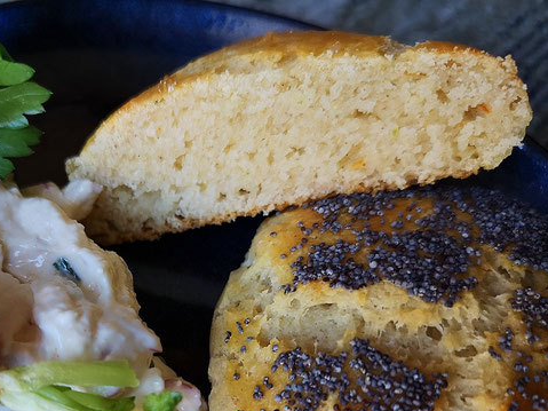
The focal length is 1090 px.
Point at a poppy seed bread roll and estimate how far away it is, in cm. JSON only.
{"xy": [296, 127], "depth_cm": 21.1}
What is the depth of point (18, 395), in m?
0.175
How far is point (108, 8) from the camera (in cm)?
23.3
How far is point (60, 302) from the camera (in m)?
0.188
